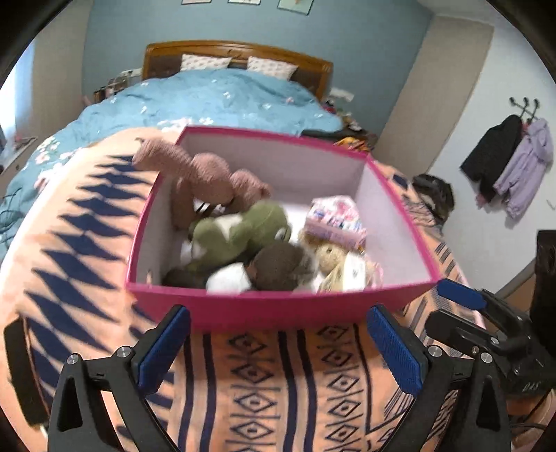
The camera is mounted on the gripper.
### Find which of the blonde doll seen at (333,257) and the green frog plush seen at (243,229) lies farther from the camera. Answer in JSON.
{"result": "blonde doll"}

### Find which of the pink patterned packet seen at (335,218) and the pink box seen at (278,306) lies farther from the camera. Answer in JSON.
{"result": "pink patterned packet"}

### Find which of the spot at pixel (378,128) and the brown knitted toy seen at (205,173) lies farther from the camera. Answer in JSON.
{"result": "spot at pixel (378,128)"}

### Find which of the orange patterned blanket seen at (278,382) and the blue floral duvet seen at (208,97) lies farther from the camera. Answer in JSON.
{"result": "blue floral duvet"}

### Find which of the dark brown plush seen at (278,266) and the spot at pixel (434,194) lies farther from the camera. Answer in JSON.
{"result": "spot at pixel (434,194)"}

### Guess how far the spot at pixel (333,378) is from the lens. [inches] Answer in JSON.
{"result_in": 8.1}

